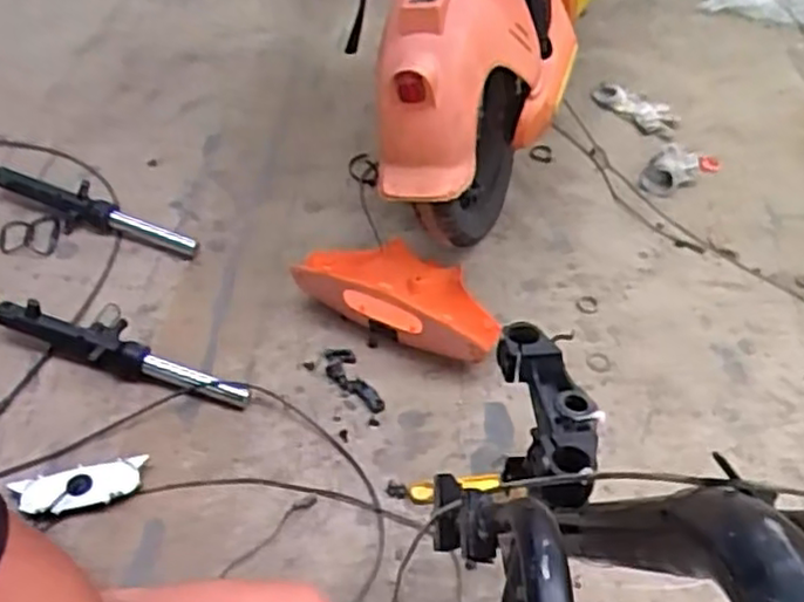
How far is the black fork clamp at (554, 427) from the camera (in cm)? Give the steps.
Edges: (542, 331), (553, 507)
Real size: about 13.9 cm
Size in pixels = sqrt((553 - 542)^2 + (507 - 331)^2) = 176 px
Focal length: about 800 px
Depth = focal length * real size / size in pixels = 800 * 13.9 / 176 = 63.2 cm
